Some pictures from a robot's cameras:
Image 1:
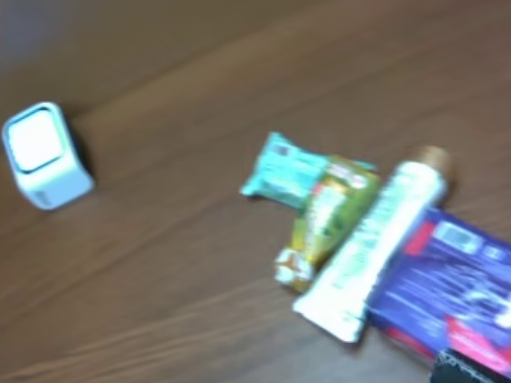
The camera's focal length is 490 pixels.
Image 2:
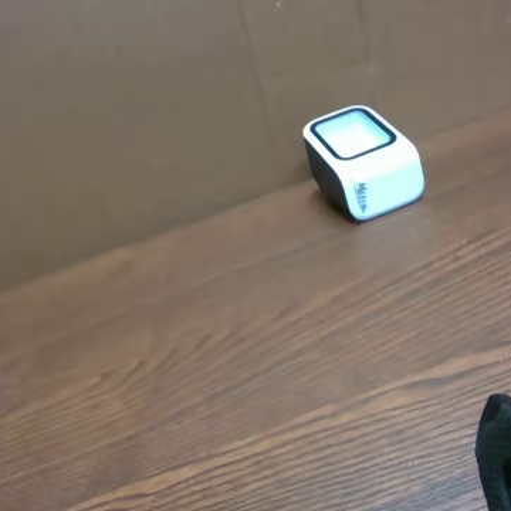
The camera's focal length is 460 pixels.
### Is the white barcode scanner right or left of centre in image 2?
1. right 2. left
1. right

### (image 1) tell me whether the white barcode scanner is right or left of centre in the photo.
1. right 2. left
2. left

